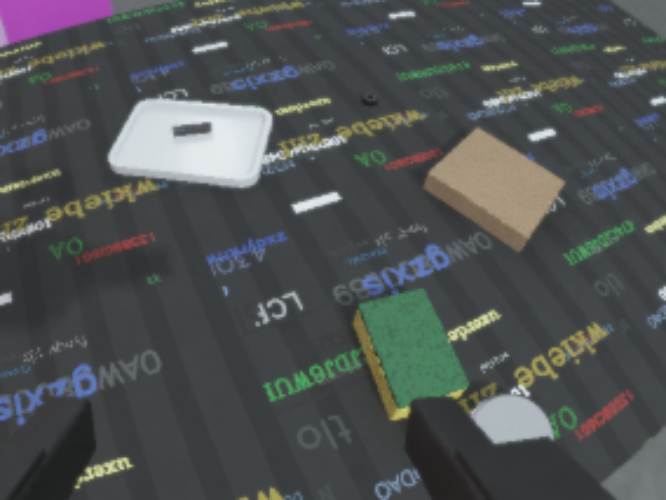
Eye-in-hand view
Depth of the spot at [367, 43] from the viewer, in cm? 83.0
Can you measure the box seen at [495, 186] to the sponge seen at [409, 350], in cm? 25.6
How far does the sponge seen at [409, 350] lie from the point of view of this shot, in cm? 44.4
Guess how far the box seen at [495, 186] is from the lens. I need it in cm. 59.9
